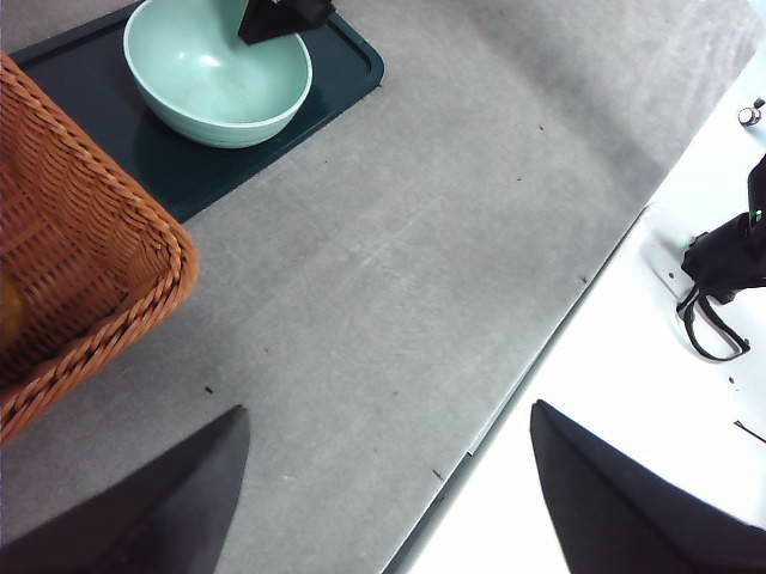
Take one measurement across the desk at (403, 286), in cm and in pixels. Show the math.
Physical size ≈ 25.0 cm
Opposite edges: (255, 177), (520, 373)
Apparent size = √((520 − 255)² + (373 − 177)²) = 330 px
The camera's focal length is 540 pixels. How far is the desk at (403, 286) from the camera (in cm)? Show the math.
Depth = focal length × physical size / apparent size = 540 × 25.0 / 330 = 40.9 cm
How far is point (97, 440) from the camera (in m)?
0.31
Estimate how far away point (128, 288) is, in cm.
33.3
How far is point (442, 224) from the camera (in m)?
0.45
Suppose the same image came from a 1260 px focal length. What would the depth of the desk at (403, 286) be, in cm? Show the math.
Depth = focal length × physical size / apparent size = 1260 × 25.0 / 330 = 95.5 cm
